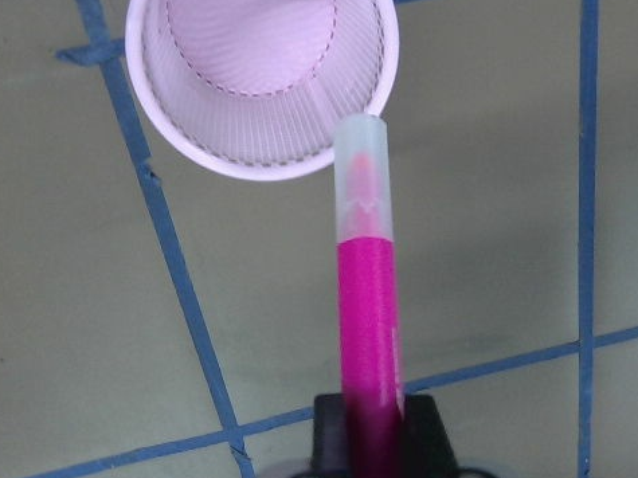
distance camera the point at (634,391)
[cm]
~44.3cm.
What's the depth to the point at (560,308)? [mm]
~398mm.
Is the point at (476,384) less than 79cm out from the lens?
Yes.
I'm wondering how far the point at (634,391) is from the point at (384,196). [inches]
~14.1in.
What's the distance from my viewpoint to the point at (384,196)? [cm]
~17.5cm.
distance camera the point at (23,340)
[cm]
~35.4cm.
